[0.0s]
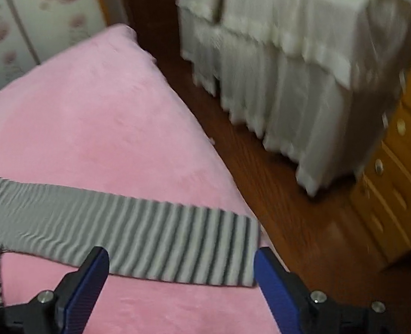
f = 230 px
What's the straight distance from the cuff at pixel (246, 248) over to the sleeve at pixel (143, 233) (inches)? 5.7 inches
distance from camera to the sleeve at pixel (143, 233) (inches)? 12.0 inches
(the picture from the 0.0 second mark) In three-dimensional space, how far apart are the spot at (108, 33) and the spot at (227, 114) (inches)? 33.6 inches
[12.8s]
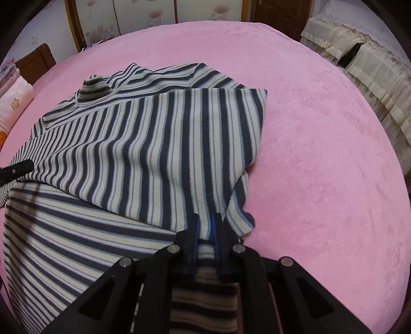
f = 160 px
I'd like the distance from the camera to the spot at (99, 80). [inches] 7.0 inches
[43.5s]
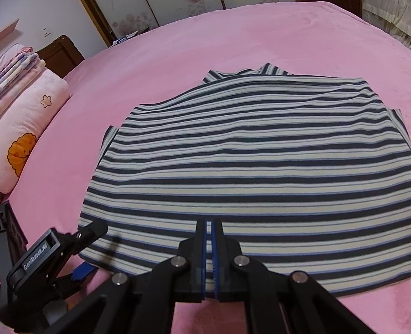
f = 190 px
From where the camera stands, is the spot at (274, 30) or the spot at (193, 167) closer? the spot at (193, 167)
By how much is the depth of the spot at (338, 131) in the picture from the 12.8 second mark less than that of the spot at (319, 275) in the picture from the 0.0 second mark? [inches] 22.4 inches
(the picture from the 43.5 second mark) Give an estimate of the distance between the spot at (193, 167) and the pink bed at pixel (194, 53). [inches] 17.1 inches
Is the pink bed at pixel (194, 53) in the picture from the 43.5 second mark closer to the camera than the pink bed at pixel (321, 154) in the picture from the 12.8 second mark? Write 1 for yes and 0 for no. 0
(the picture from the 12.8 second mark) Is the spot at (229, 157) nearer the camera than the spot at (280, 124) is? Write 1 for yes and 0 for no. 1
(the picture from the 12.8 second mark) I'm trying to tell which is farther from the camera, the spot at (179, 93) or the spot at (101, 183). the spot at (179, 93)
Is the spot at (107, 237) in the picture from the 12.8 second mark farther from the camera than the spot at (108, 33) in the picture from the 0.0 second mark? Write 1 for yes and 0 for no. 0
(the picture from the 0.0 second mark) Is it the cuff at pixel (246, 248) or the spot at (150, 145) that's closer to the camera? the cuff at pixel (246, 248)
